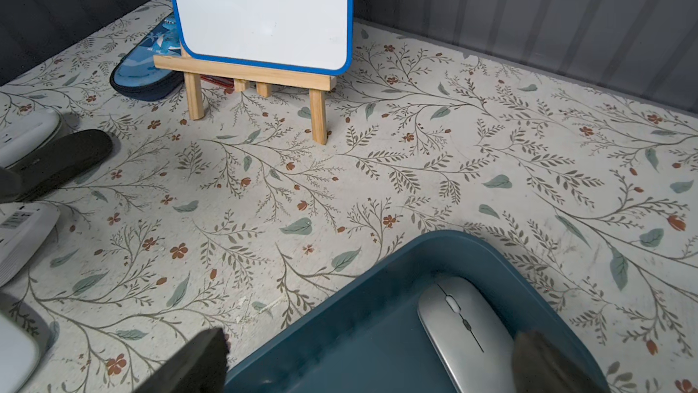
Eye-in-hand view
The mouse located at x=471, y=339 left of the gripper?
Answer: No.
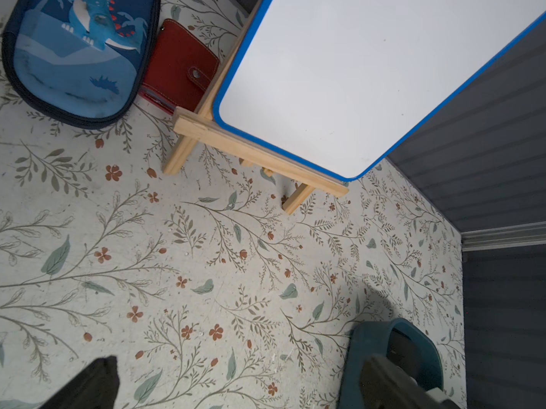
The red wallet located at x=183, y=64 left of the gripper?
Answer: Yes.
